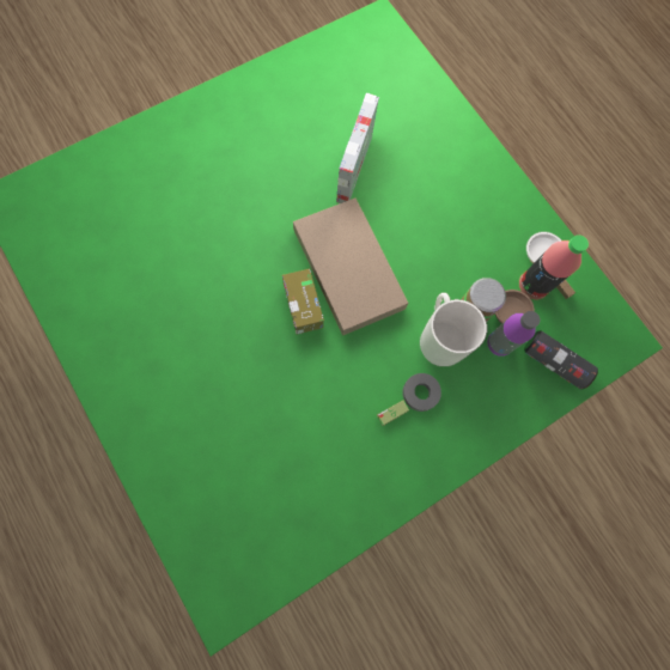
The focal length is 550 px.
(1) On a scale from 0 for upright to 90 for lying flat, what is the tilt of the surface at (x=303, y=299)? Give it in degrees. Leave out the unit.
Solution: 90
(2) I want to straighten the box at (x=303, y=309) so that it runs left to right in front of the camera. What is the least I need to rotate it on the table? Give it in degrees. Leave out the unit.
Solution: 75
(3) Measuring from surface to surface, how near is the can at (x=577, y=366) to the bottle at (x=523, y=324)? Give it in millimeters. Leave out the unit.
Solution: 17
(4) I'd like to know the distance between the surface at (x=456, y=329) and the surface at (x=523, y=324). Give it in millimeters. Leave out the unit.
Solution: 173
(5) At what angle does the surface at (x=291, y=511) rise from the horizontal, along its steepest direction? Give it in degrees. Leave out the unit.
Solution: 0
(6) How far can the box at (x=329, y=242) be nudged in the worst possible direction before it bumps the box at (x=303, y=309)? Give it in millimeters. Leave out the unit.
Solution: 11
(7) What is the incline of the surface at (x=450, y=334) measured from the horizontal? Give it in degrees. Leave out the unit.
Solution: 1
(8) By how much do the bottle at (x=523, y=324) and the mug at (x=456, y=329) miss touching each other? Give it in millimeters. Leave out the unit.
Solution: 41
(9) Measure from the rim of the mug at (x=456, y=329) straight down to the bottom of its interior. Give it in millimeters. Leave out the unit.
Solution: 120
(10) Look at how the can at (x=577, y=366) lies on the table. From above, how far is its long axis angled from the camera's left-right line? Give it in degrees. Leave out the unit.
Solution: 35
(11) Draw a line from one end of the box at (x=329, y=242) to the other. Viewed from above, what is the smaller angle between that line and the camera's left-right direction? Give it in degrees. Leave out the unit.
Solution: 66
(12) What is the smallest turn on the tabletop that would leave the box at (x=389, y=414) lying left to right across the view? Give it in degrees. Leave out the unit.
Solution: 30
